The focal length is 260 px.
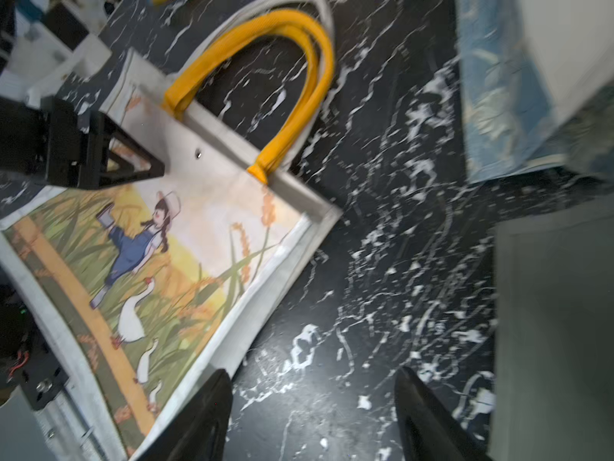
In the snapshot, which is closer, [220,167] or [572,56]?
[572,56]

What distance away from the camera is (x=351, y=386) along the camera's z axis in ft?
0.767

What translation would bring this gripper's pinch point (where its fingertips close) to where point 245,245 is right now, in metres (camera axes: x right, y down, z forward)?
(-0.065, -0.039, 0.147)

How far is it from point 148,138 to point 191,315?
19.8cm

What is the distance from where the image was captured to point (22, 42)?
0.422m

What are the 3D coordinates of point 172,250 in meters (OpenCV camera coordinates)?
(-0.138, 0.019, 0.270)

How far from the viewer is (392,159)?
0.861 feet

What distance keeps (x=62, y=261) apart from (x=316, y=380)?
11.79 inches

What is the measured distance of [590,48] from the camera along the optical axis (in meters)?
0.121

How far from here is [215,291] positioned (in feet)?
0.794

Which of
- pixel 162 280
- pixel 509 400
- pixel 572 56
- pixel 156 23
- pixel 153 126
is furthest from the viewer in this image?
pixel 156 23

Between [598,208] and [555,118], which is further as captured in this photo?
[598,208]

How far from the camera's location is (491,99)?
229 mm

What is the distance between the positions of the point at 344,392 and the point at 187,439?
0.654 feet

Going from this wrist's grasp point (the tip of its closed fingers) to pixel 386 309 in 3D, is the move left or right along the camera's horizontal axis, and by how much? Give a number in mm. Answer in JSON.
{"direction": "right", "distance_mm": 67}

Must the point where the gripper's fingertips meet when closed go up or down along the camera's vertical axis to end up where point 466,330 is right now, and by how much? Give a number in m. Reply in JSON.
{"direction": "down", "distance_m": 0.029}

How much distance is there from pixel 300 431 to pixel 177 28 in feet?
1.626

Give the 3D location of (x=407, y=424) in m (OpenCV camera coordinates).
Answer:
(0.033, 0.059, 0.082)

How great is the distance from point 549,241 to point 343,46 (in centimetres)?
27.9

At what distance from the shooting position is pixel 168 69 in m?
0.365

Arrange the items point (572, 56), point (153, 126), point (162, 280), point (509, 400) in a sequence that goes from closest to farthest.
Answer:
point (572, 56) → point (509, 400) → point (162, 280) → point (153, 126)

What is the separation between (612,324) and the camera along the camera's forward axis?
19.6 centimetres

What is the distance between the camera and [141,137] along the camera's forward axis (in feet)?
1.014

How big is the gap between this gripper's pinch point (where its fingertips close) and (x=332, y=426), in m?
0.180

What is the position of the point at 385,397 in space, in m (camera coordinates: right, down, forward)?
(0.070, 0.138, 0.225)

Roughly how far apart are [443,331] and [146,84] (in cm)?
42.2

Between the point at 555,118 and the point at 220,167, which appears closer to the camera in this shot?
the point at 555,118
